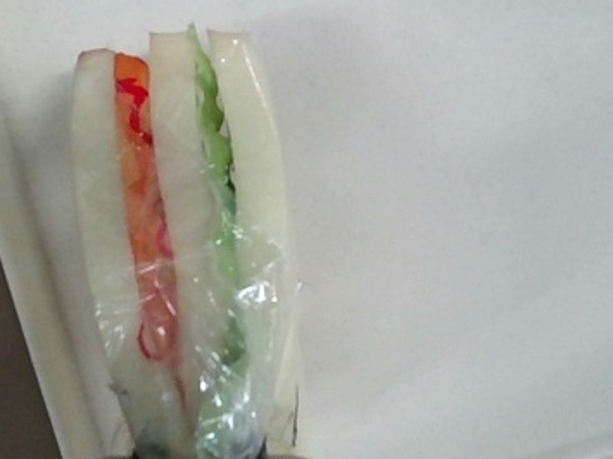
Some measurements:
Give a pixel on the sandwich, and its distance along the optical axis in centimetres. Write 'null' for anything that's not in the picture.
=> (182, 261), 12.6 centimeters
